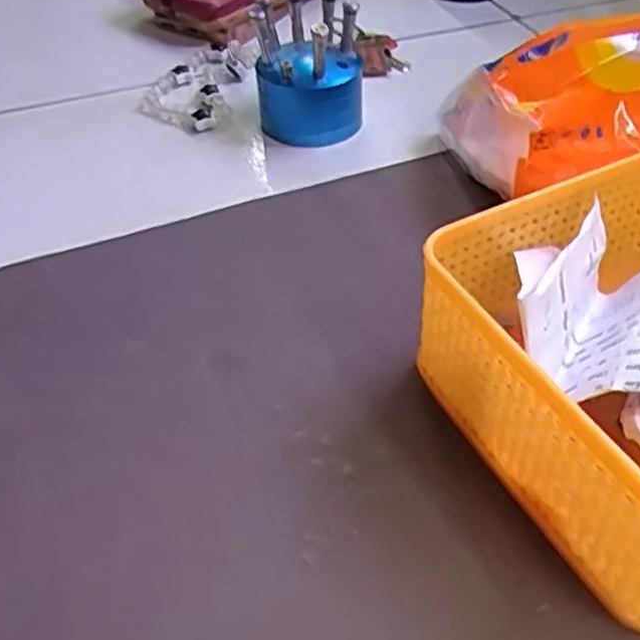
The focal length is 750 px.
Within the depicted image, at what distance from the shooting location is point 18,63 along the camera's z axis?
0.713 meters

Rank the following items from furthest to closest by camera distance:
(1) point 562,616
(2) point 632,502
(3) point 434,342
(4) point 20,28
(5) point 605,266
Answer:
(4) point 20,28 > (5) point 605,266 > (3) point 434,342 > (1) point 562,616 > (2) point 632,502

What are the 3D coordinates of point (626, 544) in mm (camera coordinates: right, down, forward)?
(82, 60, 200)

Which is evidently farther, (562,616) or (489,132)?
(489,132)

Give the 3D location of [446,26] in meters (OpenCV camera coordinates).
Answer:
(0.092, -0.212, 0.521)

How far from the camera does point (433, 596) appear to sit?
23.1 centimetres

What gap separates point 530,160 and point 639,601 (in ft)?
0.627

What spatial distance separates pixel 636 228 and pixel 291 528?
190 millimetres

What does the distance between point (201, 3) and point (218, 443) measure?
0.332 meters

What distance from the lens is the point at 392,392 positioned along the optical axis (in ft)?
0.938

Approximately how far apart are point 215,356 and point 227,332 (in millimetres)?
12

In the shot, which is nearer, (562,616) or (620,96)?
(562,616)

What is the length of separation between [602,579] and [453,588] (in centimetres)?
4.4

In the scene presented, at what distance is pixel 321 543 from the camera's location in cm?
24.4

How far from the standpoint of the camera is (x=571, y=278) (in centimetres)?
25.5

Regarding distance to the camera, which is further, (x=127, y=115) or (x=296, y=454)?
(x=127, y=115)

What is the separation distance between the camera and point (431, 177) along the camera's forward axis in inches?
15.15

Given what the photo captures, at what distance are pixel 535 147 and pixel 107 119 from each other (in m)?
0.267

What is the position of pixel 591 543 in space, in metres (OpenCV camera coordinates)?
(0.079, 0.065, 0.218)

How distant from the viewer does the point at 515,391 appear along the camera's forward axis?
8.78 inches

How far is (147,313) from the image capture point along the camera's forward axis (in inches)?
12.66

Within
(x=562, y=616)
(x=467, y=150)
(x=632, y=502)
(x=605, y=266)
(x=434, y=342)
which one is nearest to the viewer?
(x=632, y=502)

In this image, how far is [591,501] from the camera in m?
0.207
